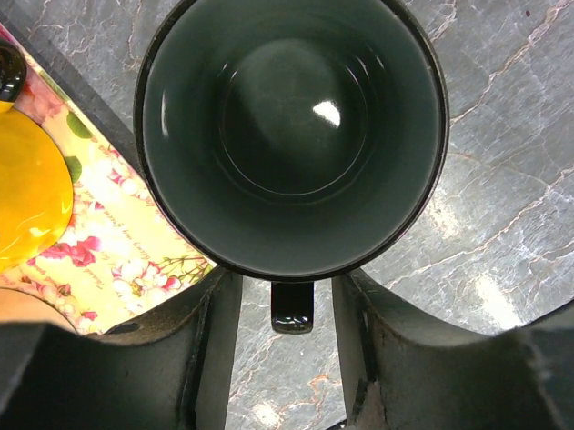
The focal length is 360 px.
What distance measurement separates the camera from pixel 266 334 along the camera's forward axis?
0.223 m

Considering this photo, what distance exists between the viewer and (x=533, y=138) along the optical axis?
0.183 meters

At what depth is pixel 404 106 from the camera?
11.2 cm

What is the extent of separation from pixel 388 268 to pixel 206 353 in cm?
14.6

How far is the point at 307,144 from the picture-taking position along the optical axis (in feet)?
0.458

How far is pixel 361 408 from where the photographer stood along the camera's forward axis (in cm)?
8.8

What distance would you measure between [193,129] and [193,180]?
1.9 centimetres

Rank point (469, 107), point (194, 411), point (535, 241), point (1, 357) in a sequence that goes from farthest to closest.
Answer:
point (535, 241) > point (469, 107) > point (194, 411) > point (1, 357)

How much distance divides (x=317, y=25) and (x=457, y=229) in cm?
13.9

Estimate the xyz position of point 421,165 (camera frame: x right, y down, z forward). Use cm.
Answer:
(4.0, -1.5, 10.6)

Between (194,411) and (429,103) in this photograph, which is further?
(429,103)

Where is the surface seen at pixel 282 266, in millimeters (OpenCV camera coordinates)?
(-1, 16, 108)

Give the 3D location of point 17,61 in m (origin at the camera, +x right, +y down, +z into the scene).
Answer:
(-0.122, -0.069, 0.161)

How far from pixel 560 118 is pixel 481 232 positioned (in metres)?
0.069

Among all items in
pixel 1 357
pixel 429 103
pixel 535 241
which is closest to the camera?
pixel 1 357

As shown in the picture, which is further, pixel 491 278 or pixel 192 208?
pixel 491 278

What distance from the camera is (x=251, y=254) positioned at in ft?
0.364

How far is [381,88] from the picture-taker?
4.73 inches

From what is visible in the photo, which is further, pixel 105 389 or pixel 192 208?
pixel 192 208

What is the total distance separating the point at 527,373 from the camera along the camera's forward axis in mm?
33

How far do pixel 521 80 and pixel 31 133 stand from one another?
0.244 meters

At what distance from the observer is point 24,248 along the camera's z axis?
0.165 meters

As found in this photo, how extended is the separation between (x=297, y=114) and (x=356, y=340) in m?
0.086
